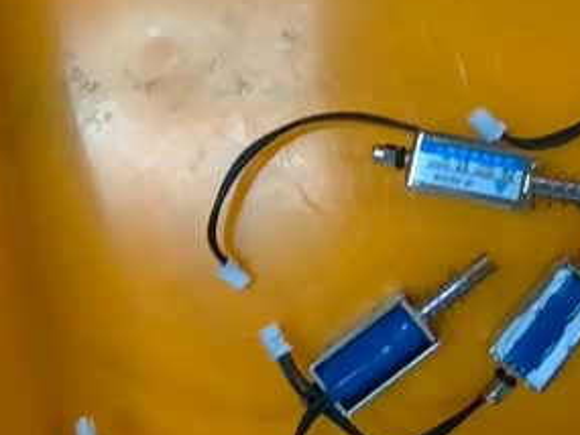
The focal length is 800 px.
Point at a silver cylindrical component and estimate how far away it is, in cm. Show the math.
Position in the image: (460, 285)
Endpoints: (421, 318), (492, 259)
Apparent size = √((492 - 421)² + (318 - 259)²) = 92 px
Actual size ≈ 2.3 cm
Distance from the camera = focal length × actual size / apparent size = 800 × 2.3 / 92 = 20.0 cm
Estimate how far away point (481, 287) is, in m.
0.205
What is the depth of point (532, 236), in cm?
20.4
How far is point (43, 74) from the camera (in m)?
0.218
